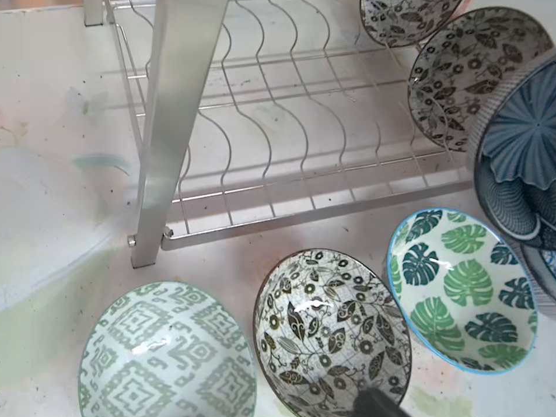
[request] How far is the green leaf bowl at (x=461, y=291) from me, looking through this camera, in meters?
[reply] 0.415
[request] If I'm looking through this camera, how far away is the grey-green patterned bowl at (x=165, y=387), in meters?
[reply] 0.296
[request] Which sits closer to the camera, point (x=56, y=296) or the black-and-white floral bowl at (x=328, y=333), in this frame?
[reply] point (x=56, y=296)
